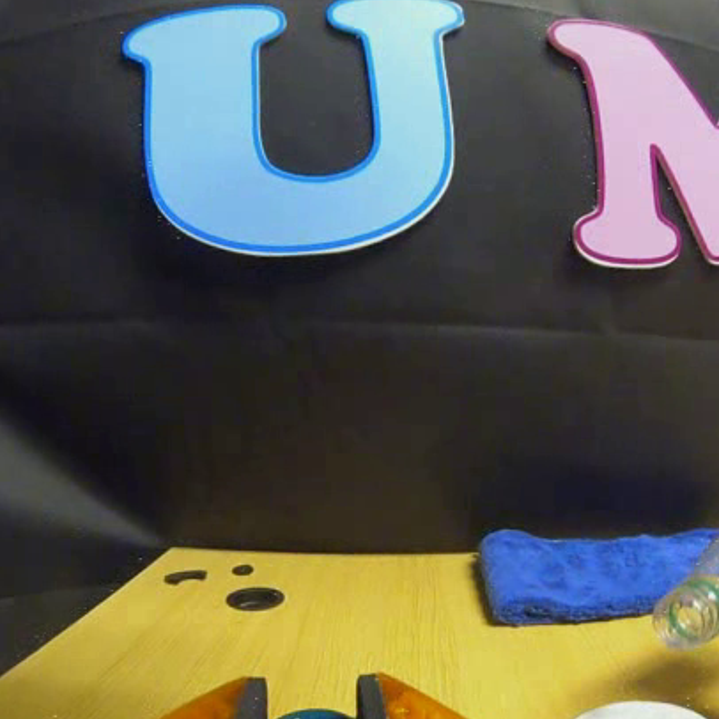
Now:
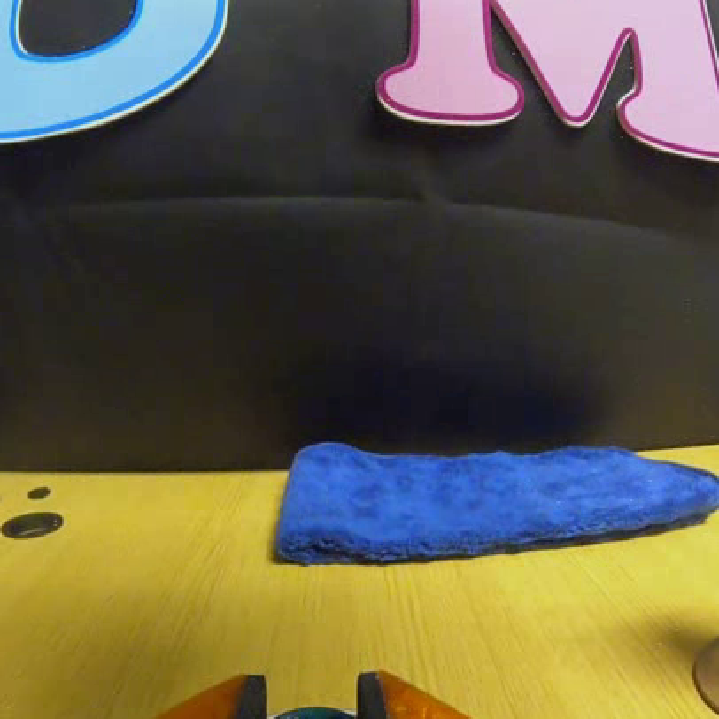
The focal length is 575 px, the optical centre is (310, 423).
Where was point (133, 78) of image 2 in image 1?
[378, 208]
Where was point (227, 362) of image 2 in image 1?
[439, 460]
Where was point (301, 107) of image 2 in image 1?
[515, 248]
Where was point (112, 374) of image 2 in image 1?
[334, 467]
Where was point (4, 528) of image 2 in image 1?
[228, 600]
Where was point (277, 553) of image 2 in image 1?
[492, 618]
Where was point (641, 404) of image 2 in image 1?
out of view
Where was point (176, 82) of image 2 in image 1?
[415, 217]
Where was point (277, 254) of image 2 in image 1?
[490, 373]
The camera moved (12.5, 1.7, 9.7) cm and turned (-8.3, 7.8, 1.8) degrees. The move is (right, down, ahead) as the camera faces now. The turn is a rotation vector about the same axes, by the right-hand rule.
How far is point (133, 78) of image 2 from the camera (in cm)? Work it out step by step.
Same point in image 1: (378, 208)
Lens distortion: too large to triangulate
Estimated depth ≈ 35.6 cm
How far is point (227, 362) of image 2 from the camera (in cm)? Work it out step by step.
Same point in image 1: (439, 460)
Lens distortion: too large to triangulate
Estimated depth ≈ 49.7 cm
